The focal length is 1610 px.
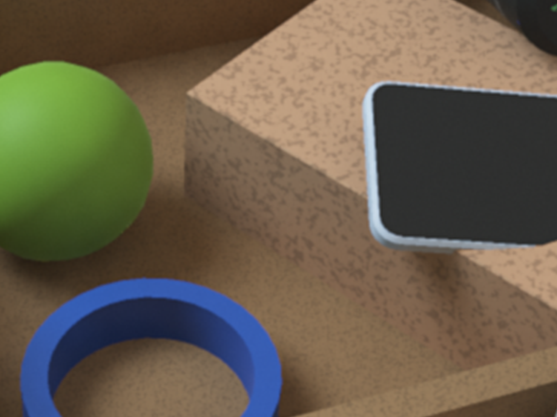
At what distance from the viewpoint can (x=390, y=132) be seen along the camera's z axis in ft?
2.008

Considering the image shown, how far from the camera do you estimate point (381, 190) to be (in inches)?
23.56

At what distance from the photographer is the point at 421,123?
24.28 inches

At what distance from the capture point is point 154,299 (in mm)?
618

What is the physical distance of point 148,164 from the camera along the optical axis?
0.636 metres

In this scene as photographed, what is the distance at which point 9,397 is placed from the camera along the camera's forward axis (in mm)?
608

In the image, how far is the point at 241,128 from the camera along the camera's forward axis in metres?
0.641

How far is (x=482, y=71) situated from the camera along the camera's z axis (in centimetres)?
67.2

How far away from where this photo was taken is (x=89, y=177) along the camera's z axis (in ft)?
2.007
